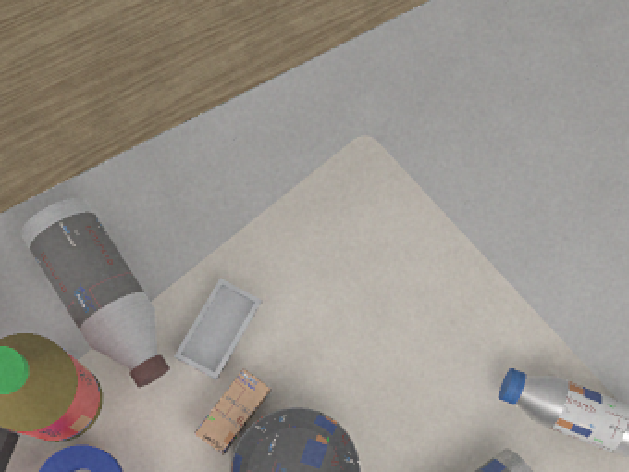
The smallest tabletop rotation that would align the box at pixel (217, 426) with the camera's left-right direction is 54°.
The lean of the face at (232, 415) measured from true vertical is 89°.
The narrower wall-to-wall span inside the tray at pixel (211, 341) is 3.3 centimeters.
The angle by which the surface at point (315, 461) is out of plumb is 90°.
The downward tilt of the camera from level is 73°.
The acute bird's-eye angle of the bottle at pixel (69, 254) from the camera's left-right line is 57°.
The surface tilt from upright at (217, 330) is 90°.
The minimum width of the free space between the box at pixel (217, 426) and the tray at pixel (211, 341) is 1.4 centimeters.
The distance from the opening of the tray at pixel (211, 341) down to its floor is 0.8 centimeters.
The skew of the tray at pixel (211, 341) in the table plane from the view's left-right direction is 62°.
